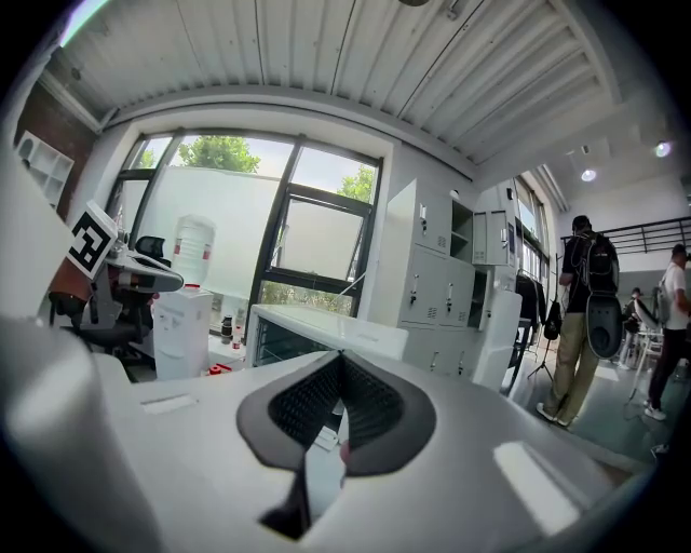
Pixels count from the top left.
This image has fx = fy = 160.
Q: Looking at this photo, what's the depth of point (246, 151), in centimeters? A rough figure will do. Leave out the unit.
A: 138
